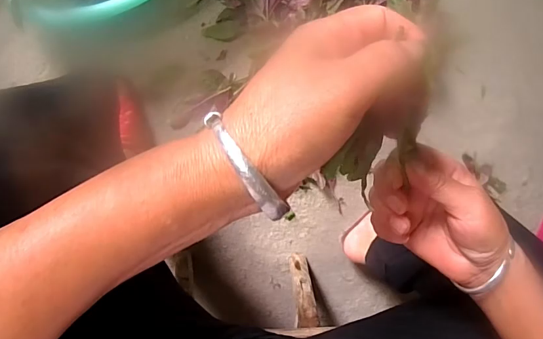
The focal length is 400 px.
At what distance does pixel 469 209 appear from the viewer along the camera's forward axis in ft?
0.78

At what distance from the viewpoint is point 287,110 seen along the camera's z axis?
159 mm

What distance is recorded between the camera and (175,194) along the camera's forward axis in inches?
6.32

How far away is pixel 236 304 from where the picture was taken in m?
0.70

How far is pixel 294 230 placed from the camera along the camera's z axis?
26.70 inches

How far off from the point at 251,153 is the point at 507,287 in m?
0.23

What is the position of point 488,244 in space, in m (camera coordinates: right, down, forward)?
(0.147, 0.049, 0.242)

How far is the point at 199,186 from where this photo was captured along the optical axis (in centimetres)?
16.2

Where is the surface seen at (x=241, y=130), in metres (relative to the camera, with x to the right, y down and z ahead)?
(-0.012, -0.016, 0.162)

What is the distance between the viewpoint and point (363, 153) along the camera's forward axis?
0.20 metres

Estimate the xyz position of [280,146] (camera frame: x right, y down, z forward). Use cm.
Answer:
(0.3, -0.9, 16.0)

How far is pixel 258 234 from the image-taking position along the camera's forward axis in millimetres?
668

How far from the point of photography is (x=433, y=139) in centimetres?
69.4

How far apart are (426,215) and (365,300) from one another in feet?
1.63
